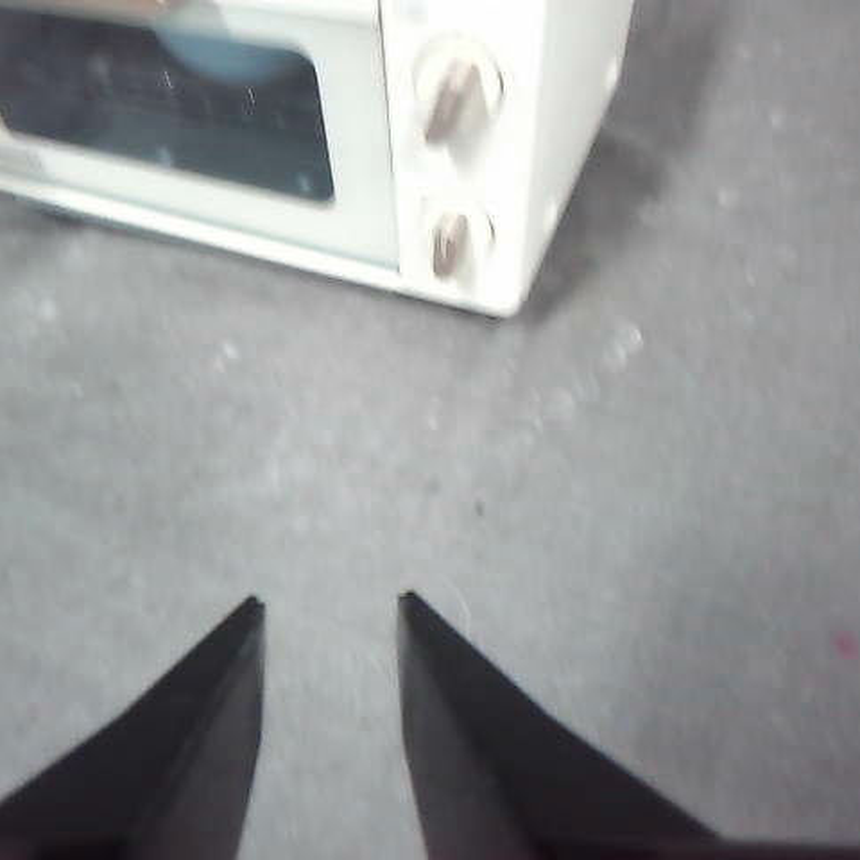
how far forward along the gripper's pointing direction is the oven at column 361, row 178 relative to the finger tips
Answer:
Something like 30.1 centimeters.
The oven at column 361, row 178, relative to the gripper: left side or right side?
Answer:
Confirmed: right.
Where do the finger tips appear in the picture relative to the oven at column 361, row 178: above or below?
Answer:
In the picture, the finger tips are below the oven at column 361, row 178.
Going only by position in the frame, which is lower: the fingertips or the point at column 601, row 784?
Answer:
In the frame, the point at column 601, row 784 appears lower than the fingertips.
